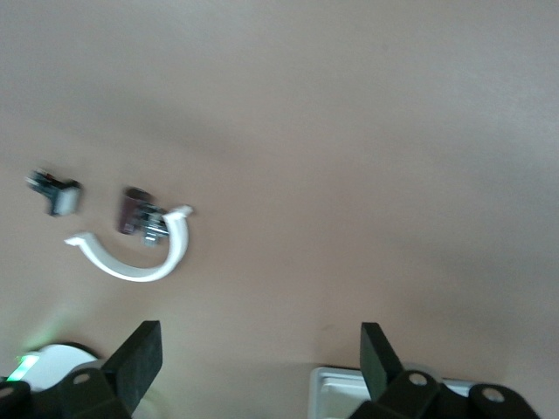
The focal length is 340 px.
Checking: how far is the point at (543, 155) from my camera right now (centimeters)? 36.7 centimeters
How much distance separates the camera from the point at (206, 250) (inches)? 19.2 inches
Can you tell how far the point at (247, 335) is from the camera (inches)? 21.3 inches
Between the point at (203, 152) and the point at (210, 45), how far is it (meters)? 0.123 meters
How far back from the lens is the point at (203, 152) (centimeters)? 42.7 centimeters
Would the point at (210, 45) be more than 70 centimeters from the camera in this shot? No
